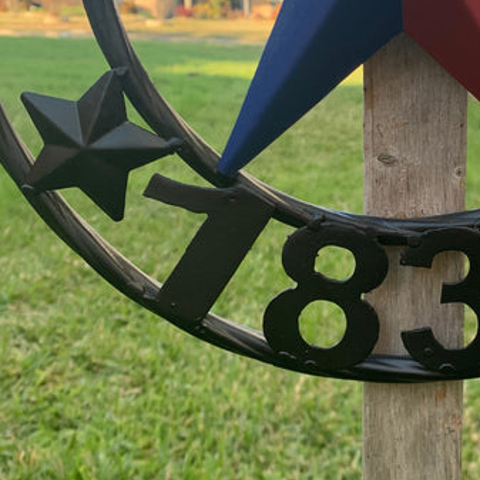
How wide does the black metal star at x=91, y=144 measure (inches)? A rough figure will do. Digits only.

5

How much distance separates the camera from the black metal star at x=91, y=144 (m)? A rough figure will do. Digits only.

1.12

